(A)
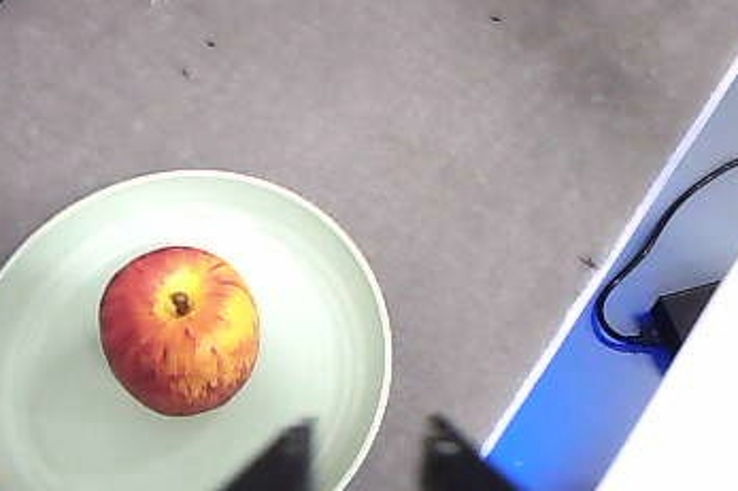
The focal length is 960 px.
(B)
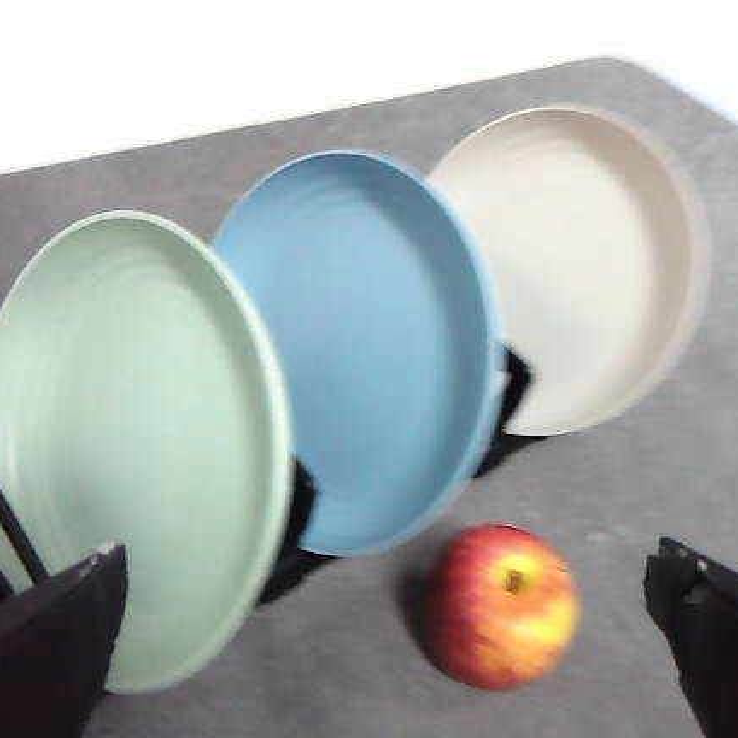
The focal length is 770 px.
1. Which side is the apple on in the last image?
Right.
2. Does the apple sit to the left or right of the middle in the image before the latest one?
Left.
